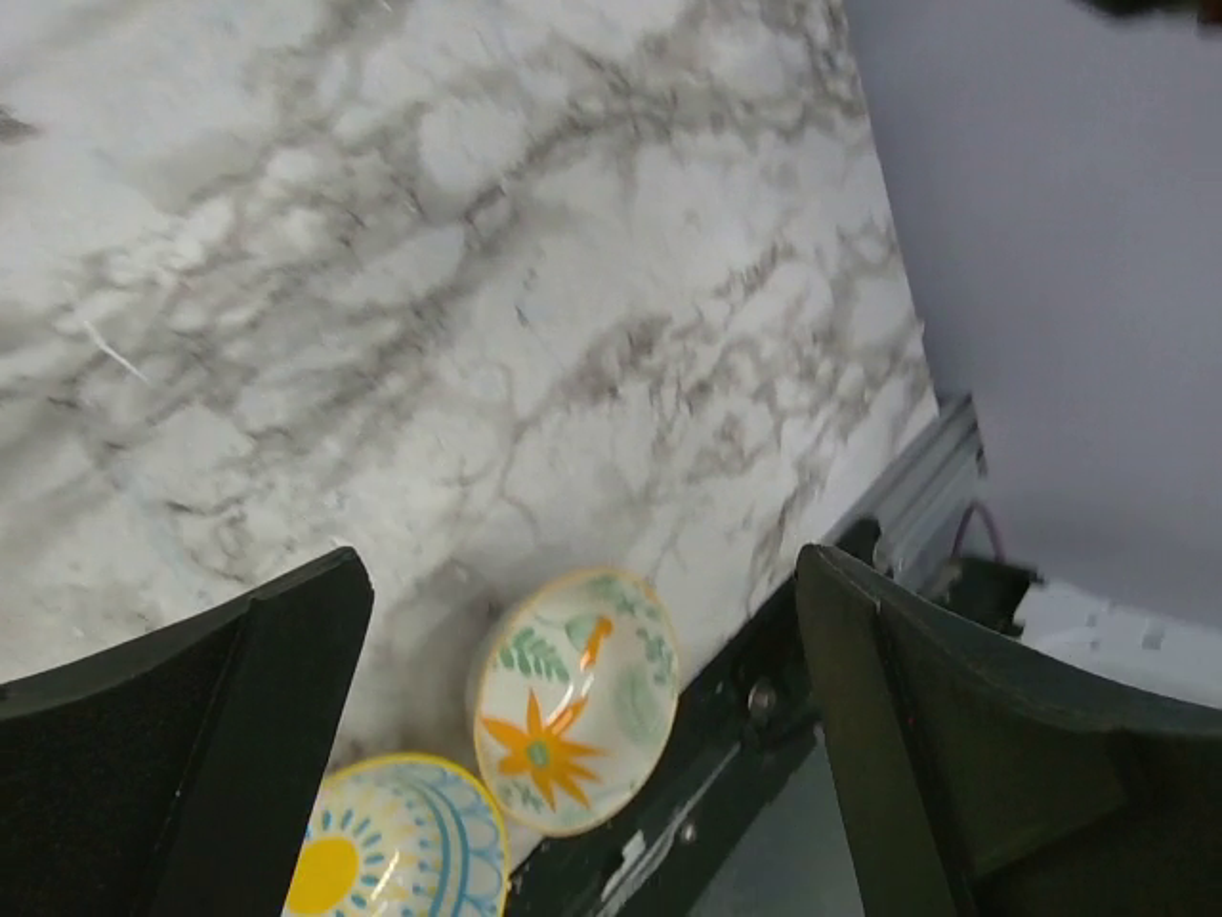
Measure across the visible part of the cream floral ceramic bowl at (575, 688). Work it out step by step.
Physical size ≈ 12.2 cm
Opposite edges: (515, 816), (634, 577)
Size in the image = √((634 − 515)² + (816 − 577)²) = 267 px
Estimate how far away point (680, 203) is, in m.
0.460
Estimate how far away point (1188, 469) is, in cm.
62.2
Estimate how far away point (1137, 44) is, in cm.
50.8
